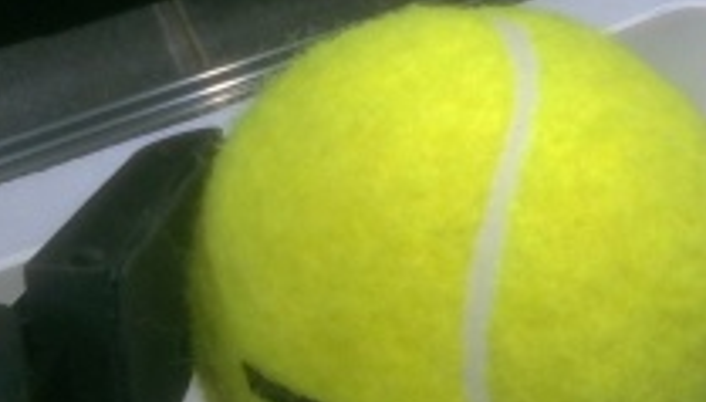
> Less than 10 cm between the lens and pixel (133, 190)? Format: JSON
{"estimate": true}
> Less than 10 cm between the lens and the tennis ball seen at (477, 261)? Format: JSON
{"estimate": true}
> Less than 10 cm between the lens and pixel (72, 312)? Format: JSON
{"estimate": true}
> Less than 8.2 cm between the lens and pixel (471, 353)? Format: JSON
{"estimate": true}
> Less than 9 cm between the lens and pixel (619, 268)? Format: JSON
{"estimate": true}
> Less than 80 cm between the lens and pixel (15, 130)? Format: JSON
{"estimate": false}
